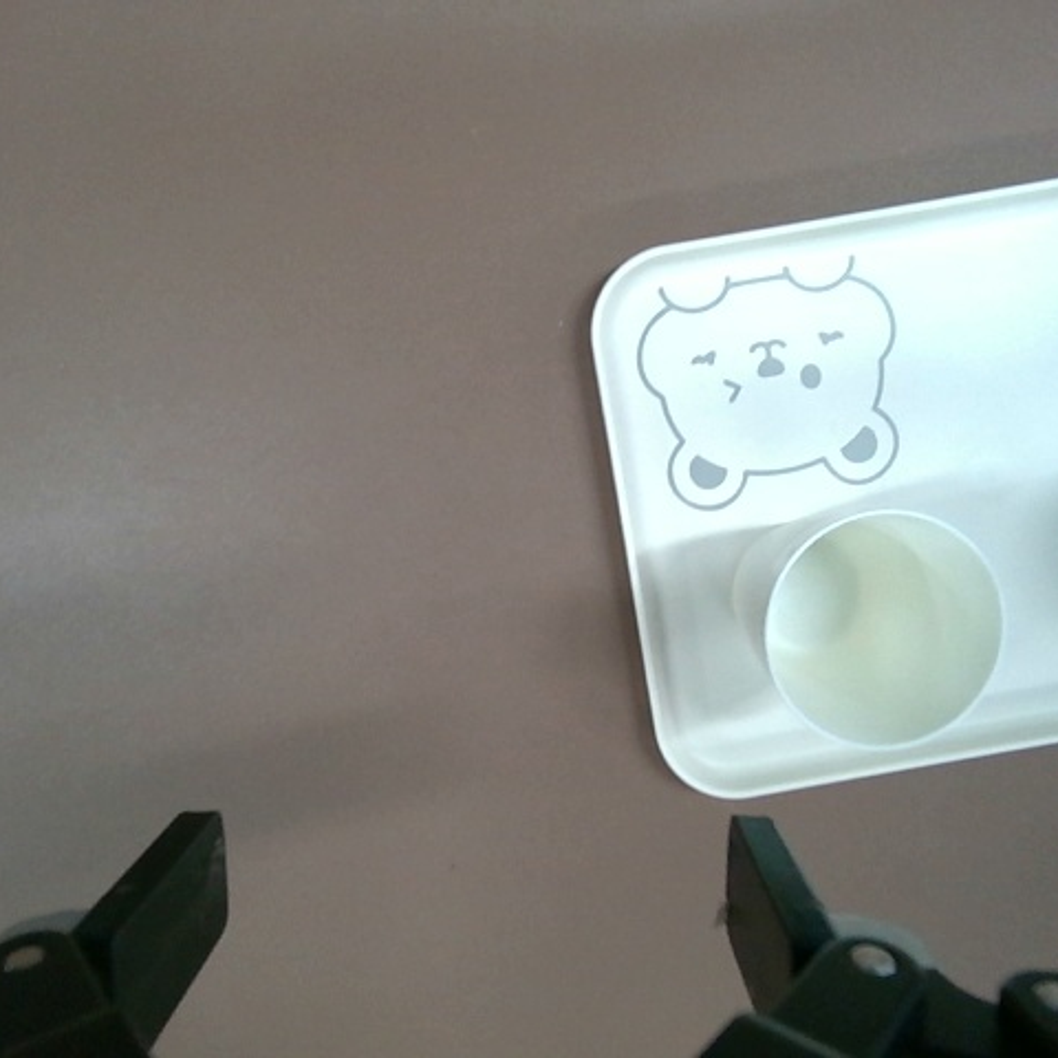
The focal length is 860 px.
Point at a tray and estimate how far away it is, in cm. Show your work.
Pixel: (1052, 309)
Edges: (899, 207), (994, 753)
Apparent size = √((994 - 899)² + (753 - 207)²) = 554 px
True size ≈ 22.3 cm
Depth = focal length × true size / apparent size = 860 × 22.3 / 554 = 34.6 cm
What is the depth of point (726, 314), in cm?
33.7
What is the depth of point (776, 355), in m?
0.339
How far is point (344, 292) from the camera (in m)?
0.339
